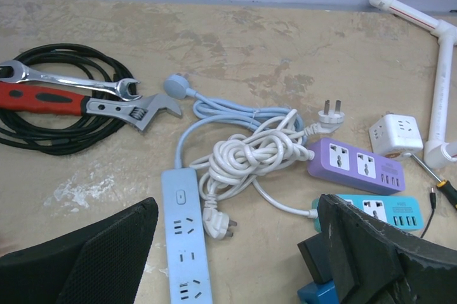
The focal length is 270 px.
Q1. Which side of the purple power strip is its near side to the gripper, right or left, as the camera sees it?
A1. Left.

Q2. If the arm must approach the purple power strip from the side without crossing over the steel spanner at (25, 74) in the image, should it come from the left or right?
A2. Right.

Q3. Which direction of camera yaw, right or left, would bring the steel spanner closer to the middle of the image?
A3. Left.

